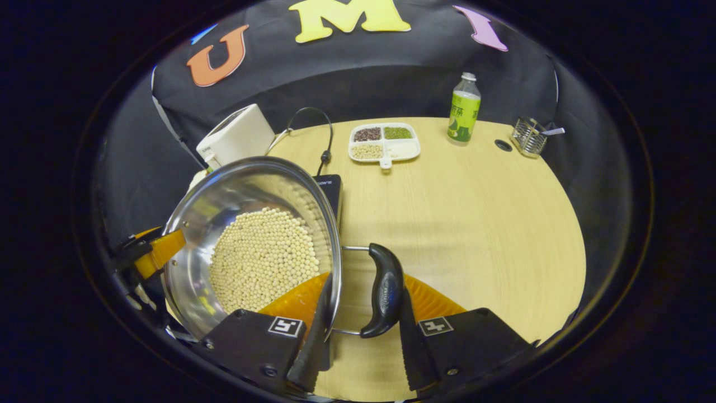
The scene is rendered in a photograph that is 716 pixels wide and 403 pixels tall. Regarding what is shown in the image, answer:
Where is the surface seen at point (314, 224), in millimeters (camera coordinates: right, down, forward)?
(-46, 22, 179)

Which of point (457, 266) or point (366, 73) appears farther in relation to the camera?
point (366, 73)

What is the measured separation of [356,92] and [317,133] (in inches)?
8.17

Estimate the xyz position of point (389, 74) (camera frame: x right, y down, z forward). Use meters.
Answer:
(0.094, -0.468, 0.409)

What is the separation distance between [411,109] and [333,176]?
18.37 inches

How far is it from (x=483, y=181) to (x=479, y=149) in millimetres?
130

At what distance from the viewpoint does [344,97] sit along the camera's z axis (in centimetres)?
48.1

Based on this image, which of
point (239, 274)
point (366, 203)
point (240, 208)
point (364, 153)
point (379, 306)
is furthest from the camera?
point (364, 153)

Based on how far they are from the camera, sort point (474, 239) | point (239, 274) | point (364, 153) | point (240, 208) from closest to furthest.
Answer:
1. point (239, 274)
2. point (240, 208)
3. point (474, 239)
4. point (364, 153)

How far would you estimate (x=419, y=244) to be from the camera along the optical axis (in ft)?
0.844

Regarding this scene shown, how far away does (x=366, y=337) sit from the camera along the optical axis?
8.6cm

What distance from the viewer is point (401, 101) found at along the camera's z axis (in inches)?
19.58

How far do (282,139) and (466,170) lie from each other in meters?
0.526

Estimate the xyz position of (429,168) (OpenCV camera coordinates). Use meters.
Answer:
(0.146, -0.089, 0.345)

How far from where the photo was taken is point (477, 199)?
285 mm

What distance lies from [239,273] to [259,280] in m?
0.036

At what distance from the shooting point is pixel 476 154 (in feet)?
1.159

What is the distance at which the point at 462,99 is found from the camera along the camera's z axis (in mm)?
263

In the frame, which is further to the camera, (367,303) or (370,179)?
(370,179)

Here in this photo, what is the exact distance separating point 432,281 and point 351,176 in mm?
265

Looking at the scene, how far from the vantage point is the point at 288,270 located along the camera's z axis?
0.561 feet

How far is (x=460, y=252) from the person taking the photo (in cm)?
23.7
